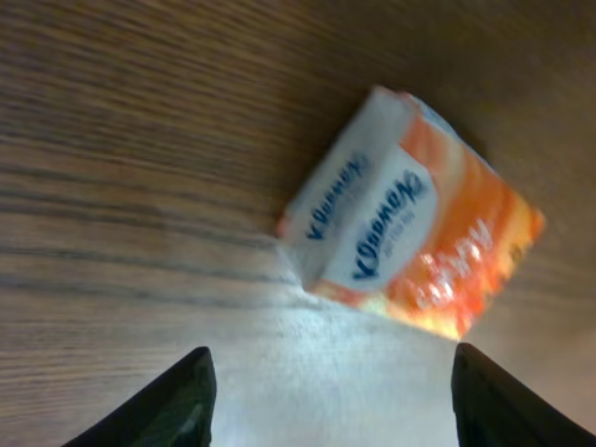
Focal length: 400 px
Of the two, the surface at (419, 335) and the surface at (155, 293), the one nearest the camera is the surface at (155, 293).
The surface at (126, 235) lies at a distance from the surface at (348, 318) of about 0.084 metres.
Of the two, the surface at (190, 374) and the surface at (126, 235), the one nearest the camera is the surface at (190, 374).
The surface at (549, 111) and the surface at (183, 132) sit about 0.129 metres from each other.
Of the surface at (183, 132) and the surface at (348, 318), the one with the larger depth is the surface at (348, 318).
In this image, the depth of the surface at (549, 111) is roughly 0.141 metres.
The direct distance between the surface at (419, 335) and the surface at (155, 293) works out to 0.114 metres.
